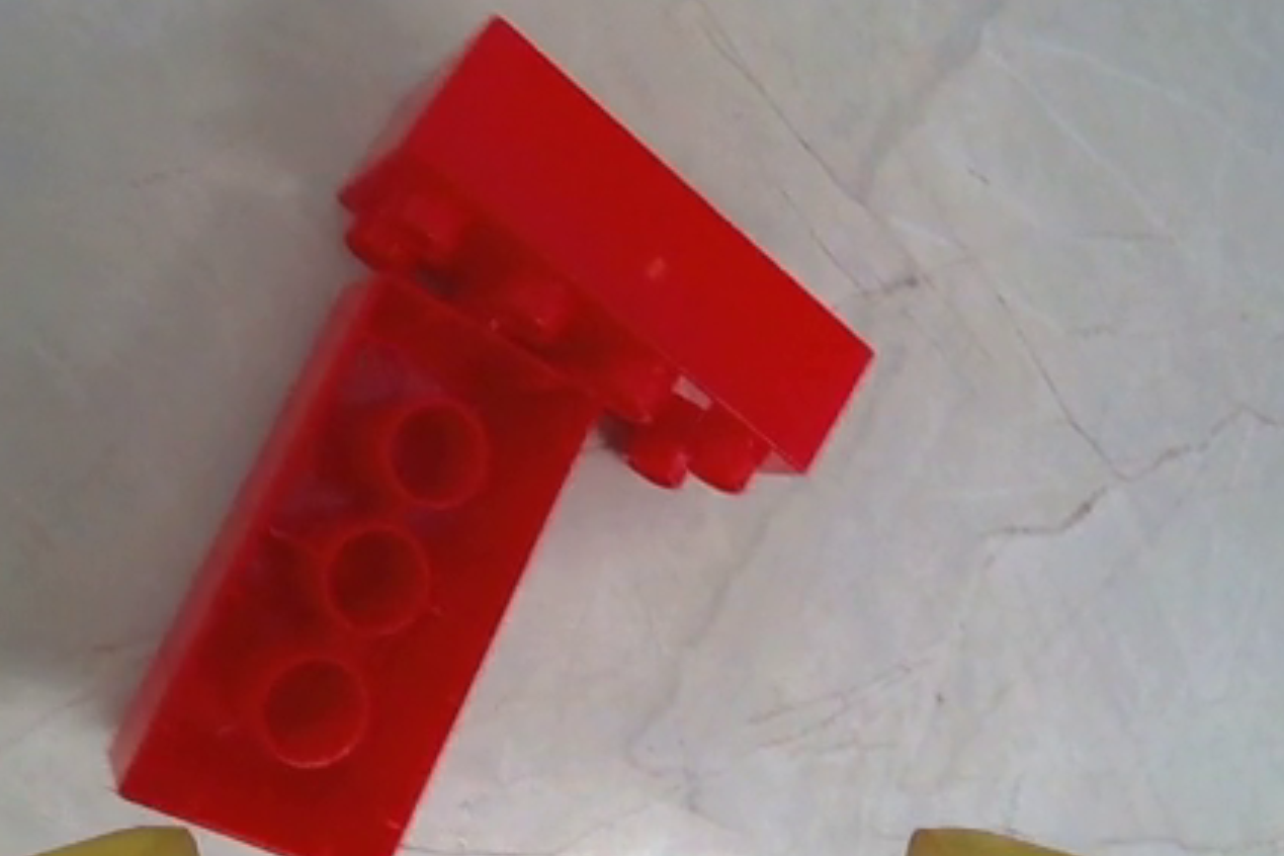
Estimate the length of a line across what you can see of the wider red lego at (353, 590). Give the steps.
Physical span ≈ 6.3 cm
Edges: (236, 835), (481, 326)
Apparent span = √((481 - 236)² + (835 - 326)²) = 565 px
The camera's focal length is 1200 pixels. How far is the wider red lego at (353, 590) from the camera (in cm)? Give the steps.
Distance = focal length · physical span / apparent span = 1200 · 6.3 / 565 = 13.4 cm
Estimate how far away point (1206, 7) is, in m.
0.222
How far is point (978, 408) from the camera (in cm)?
19.9
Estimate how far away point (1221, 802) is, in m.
0.223
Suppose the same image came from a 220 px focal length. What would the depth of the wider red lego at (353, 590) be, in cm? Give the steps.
Distance = focal length · physical span / apparent span = 220 · 6.3 / 565 = 2.5 cm
